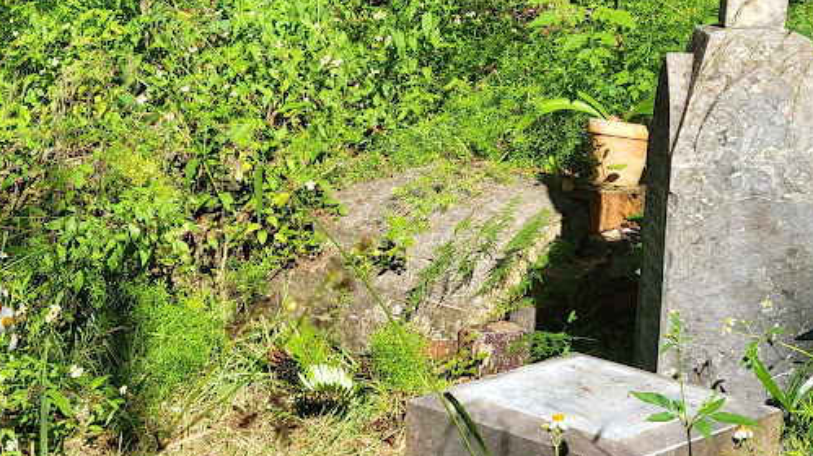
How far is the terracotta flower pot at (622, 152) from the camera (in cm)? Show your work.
Opposite edges: (619, 120), (619, 186)
Real size ≈ 29.6 cm
Size in pixels = 186 - 120 = 66 px
Focal length ≈ 1120 px
Depth = focal length × real size / size in pixels = 1120 × 29.6 / 66 = 502.3 cm
